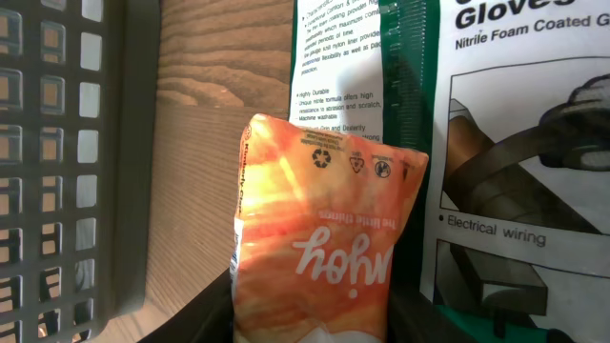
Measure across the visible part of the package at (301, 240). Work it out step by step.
Actual span ~ 3.8 cm
Edges: (234, 225), (390, 261)
Apparent span = sqrt((390 - 234)**2 + (261 - 225)**2) = 160 px
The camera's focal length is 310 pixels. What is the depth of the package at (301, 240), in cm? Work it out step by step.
Distance from the camera = focal length * actual span / apparent span = 310 * 3.8 / 160 = 7.4 cm
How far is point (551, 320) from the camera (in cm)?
7.0
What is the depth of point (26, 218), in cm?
22.0
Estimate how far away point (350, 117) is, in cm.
11.7
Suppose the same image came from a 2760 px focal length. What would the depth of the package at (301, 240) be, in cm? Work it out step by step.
Distance from the camera = focal length * actual span / apparent span = 2760 * 3.8 / 160 = 65.5 cm
